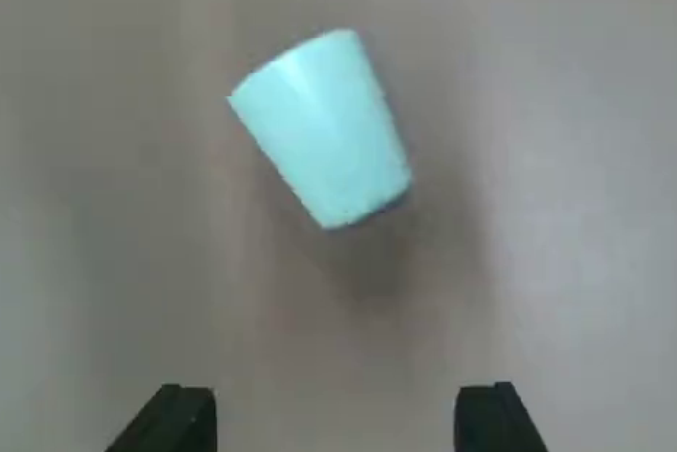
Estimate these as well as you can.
the blue IKEA cup measured width ... 6.5 cm.
